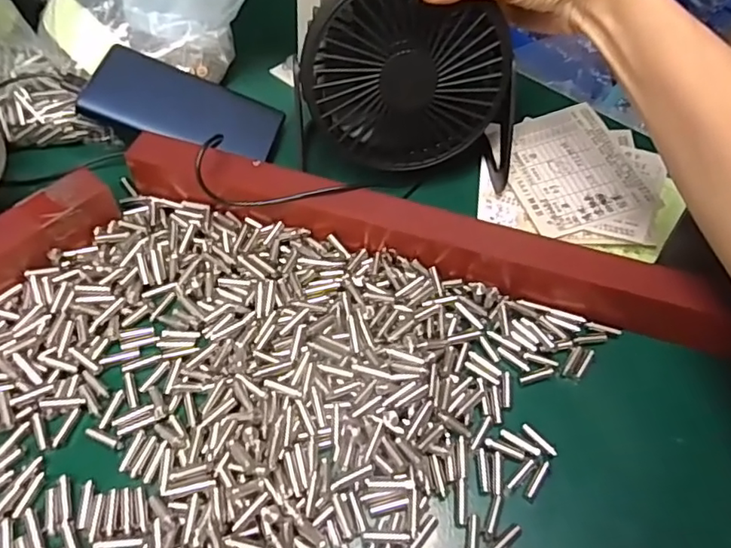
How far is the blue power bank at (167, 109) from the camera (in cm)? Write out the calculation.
Edge pixels: (91, 76), (276, 138)
Actual size ≈ 13.9 cm
Apparent size = √((276 - 91)² + (138 - 76)²) = 195 px
Focal length ≈ 570 px
Distance = focal length × actual size / apparent size = 570 × 13.9 / 195 = 40.6 cm
